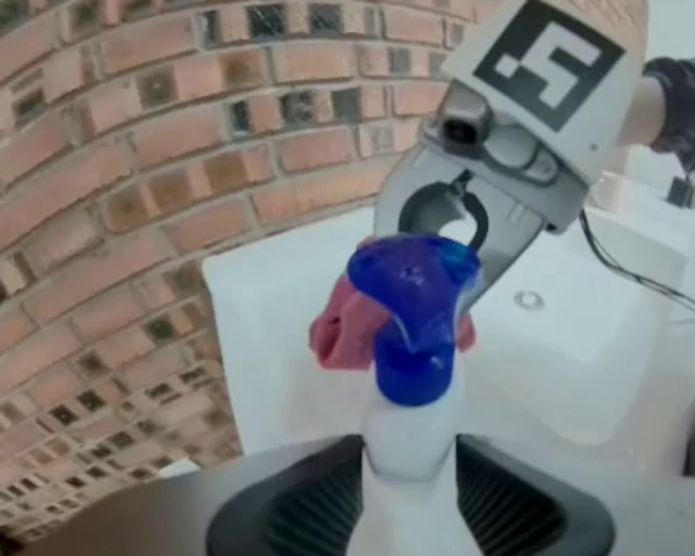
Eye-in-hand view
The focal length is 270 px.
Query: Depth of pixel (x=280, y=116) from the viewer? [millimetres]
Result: I'd say 351 mm.
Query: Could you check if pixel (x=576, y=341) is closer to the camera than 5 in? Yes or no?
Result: No
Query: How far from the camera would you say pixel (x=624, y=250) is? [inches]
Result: About 16.2 in.
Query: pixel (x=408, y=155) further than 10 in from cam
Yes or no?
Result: No
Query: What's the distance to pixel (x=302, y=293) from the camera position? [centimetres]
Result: Its depth is about 36.1 cm.
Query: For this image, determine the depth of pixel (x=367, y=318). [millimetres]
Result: The camera is 124 mm from pixel (x=367, y=318).
